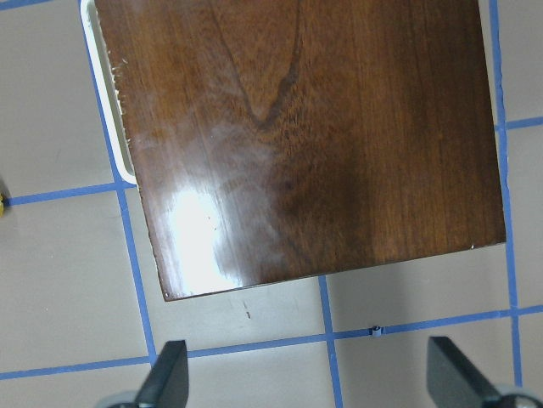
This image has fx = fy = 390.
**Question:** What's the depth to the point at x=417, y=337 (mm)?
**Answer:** 514 millimeters

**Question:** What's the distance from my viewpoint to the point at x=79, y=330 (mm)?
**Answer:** 524 millimeters

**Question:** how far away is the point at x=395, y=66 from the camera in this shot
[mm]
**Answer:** 267 millimeters

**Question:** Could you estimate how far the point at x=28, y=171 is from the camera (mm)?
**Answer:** 498 millimeters

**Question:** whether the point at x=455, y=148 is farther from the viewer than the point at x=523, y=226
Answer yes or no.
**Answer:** no

